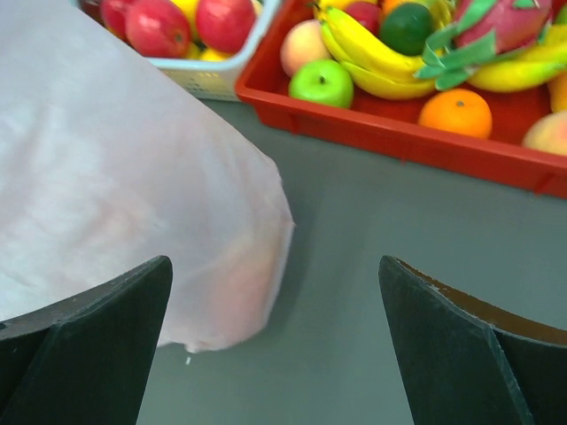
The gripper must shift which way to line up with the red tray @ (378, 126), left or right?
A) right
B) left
A)
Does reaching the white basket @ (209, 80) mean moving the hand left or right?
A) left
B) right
A)
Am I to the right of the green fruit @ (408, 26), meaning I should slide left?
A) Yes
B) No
B)
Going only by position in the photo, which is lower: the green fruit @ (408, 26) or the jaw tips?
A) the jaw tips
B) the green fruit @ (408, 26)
A)
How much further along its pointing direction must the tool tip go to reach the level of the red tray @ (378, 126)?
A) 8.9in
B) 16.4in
A)
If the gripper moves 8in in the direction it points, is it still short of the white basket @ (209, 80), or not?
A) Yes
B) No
A)
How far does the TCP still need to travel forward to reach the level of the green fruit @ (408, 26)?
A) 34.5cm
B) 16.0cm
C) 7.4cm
A)
